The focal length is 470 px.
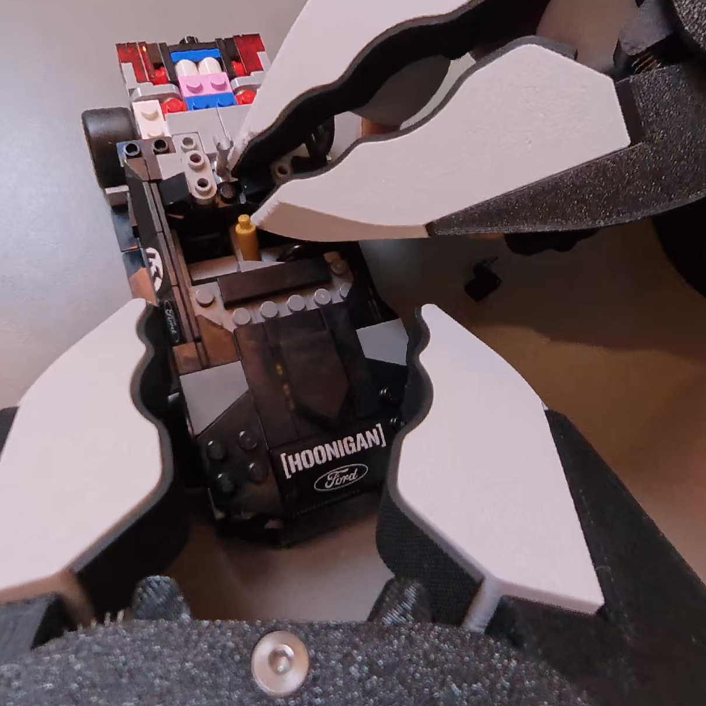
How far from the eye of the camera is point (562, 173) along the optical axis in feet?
0.328

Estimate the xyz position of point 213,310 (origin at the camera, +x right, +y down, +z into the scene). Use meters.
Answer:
(-0.040, -0.012, 0.124)

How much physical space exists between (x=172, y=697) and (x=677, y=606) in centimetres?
6.1

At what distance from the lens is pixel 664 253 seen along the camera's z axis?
0.728 feet

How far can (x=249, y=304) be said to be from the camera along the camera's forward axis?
0.422 ft

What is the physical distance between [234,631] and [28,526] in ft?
0.113

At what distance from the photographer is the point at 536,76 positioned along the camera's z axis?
98mm

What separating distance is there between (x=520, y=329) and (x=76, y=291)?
0.157 metres

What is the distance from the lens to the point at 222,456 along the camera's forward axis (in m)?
0.111

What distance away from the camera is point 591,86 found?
95 millimetres

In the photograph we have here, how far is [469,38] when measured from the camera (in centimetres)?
10.9

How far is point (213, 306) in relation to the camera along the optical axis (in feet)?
0.408

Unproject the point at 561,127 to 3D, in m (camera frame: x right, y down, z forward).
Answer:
(0.040, -0.045, 0.098)

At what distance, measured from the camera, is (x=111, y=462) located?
7.2 cm

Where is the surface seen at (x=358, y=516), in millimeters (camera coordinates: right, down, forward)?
(0, 50, 147)
